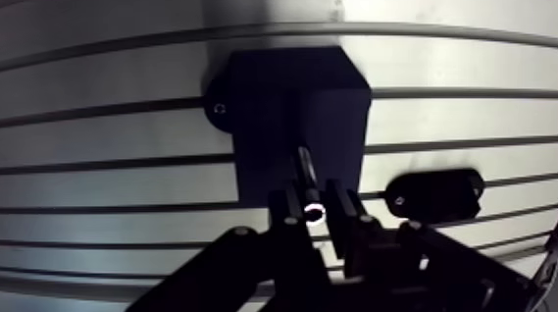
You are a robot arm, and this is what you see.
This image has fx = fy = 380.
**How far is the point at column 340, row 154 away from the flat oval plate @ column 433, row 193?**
147 mm

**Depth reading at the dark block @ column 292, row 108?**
194 mm

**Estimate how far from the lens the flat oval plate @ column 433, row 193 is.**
311 mm

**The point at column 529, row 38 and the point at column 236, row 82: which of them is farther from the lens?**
The point at column 529, row 38

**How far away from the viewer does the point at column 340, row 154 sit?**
212 mm

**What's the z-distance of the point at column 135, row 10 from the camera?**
219 mm

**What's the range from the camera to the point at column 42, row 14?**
209 mm

